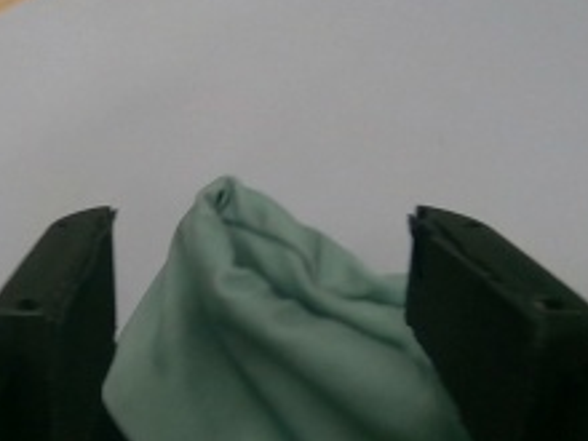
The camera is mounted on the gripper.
The spot at pixel column 175, row 375 appears at a camera distance of 7.7in.
The spot at pixel column 276, row 289 appears at a camera distance of 7.7in.
The spot at pixel column 76, row 204 appears at a camera distance of 9.4in.
The spot at pixel column 17, row 97 appears at a camera distance of 10.5in.
The spot at pixel column 586, row 137 appears at a camera distance of 11.6in.
